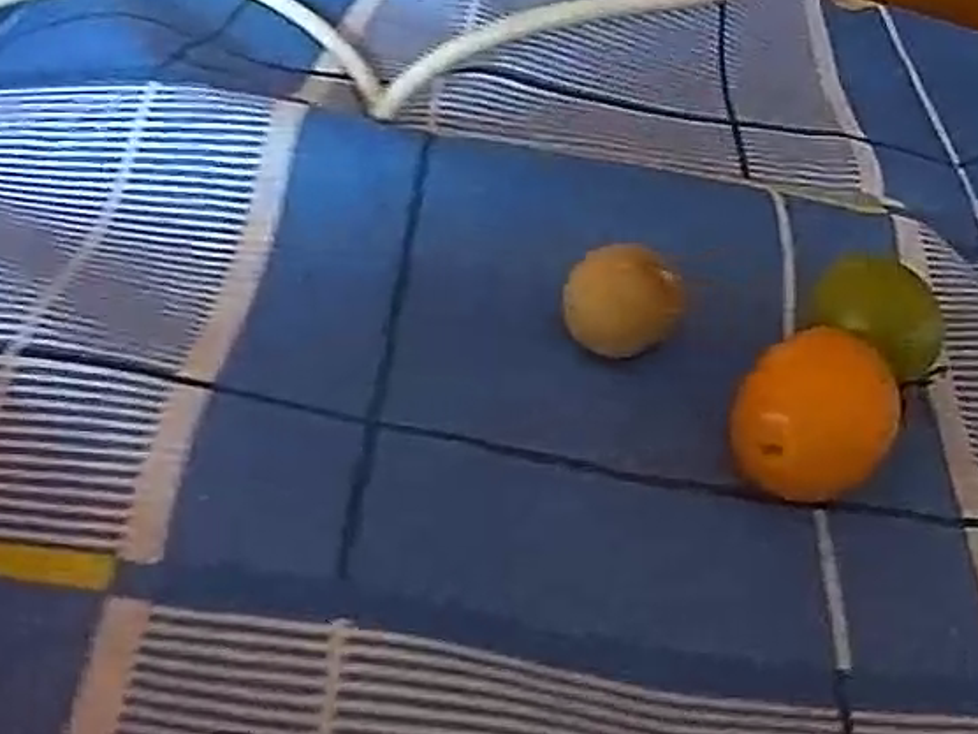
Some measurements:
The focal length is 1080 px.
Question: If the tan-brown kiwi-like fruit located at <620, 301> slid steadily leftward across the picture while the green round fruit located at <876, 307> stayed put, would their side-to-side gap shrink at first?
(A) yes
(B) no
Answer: (B)

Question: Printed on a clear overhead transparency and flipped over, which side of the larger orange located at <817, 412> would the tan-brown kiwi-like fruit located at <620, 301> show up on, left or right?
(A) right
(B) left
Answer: (A)

